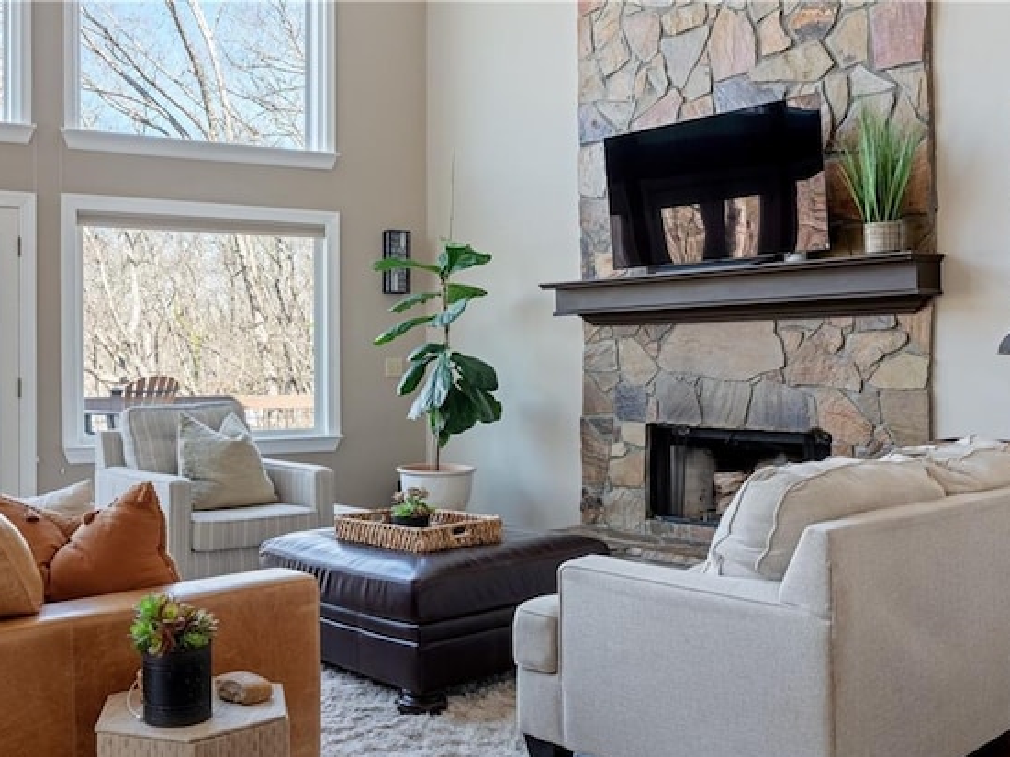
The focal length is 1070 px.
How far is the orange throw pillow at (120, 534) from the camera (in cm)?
236.5
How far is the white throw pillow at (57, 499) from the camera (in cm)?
265.1
